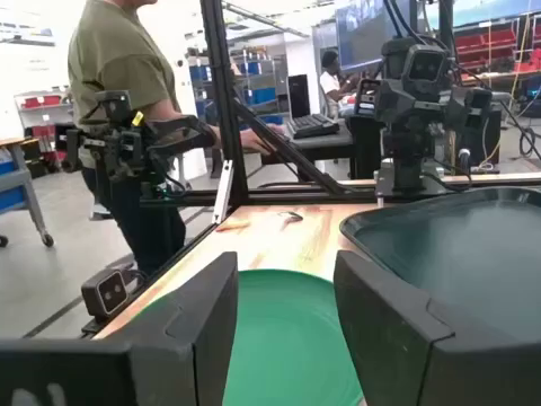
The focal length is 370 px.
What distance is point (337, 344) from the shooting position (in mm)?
361

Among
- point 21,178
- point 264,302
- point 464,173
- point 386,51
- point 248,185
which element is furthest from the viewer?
point 21,178

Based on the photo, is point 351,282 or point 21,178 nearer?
point 351,282

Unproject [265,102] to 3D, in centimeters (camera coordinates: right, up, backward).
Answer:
(-7.2, 135.1, -489.0)

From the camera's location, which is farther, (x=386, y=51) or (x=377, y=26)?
(x=377, y=26)

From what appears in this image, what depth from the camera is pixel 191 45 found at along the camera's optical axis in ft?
14.454

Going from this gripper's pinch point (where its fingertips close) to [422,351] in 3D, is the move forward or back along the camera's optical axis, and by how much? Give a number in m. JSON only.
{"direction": "back", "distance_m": 0.050}

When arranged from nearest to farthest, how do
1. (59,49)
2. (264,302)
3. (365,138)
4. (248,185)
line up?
(264,302), (248,185), (365,138), (59,49)

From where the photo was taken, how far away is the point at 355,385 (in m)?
0.310

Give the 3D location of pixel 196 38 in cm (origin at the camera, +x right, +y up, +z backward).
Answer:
(-91.3, 202.5, -444.7)

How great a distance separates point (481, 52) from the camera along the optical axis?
4.727 meters

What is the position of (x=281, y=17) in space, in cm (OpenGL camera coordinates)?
(13.3, 235.4, -462.9)

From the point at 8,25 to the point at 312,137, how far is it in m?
5.381

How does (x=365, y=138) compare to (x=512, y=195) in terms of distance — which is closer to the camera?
(x=512, y=195)

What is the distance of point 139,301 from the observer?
0.486 m

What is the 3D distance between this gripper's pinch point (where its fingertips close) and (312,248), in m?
0.474

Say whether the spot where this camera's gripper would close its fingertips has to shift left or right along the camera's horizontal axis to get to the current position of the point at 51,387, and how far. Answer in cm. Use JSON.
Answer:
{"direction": "left", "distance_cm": 2.6}

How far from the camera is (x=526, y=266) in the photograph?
1.480ft

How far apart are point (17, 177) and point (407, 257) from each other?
127.66 inches

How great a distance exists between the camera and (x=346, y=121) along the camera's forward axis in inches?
47.10

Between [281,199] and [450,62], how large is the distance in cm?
40.8

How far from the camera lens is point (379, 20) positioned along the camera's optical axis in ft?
3.677

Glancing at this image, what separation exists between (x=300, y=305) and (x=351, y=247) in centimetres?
16.9

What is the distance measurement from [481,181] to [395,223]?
0.877 ft

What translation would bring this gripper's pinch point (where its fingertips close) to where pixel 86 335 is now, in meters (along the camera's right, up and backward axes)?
(-0.228, -0.141, -0.317)

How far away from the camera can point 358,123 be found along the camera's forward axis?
1.117 m

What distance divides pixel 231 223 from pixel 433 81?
428mm
